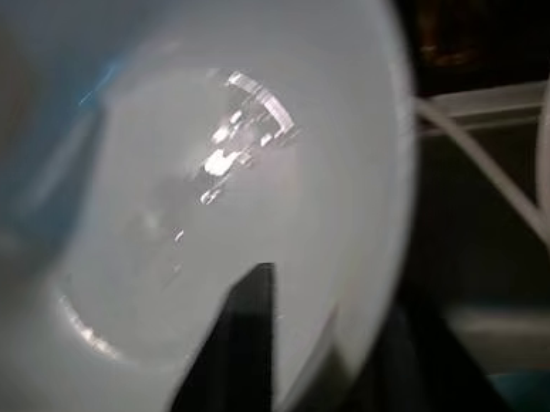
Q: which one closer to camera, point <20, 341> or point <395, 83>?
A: point <395, 83>
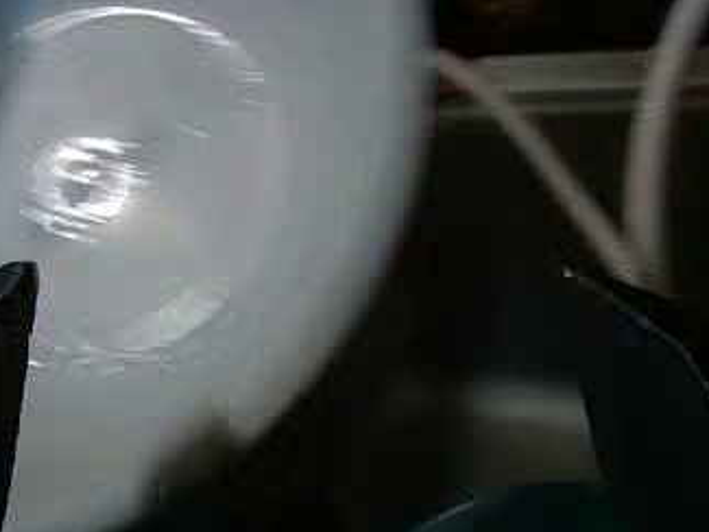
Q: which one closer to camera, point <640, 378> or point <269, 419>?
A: point <640, 378>
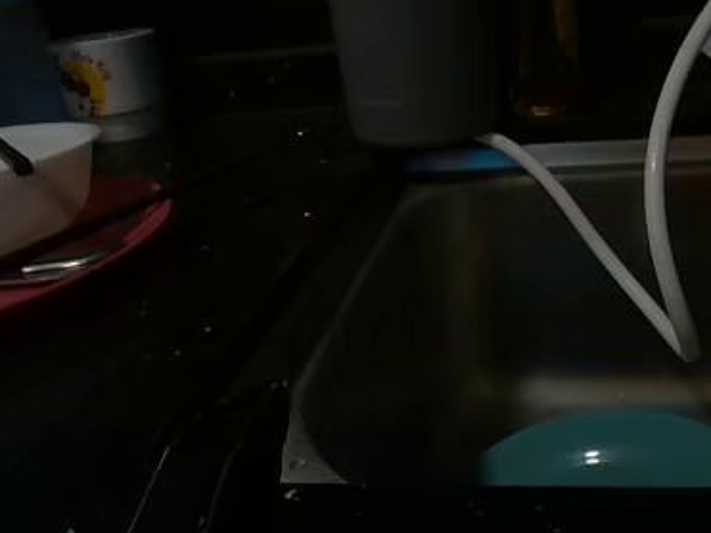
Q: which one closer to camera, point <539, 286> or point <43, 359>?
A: point <43, 359>
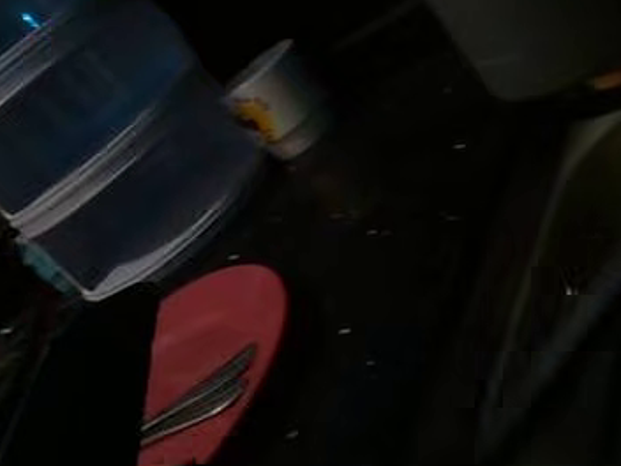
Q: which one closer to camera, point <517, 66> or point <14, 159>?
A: point <517, 66>
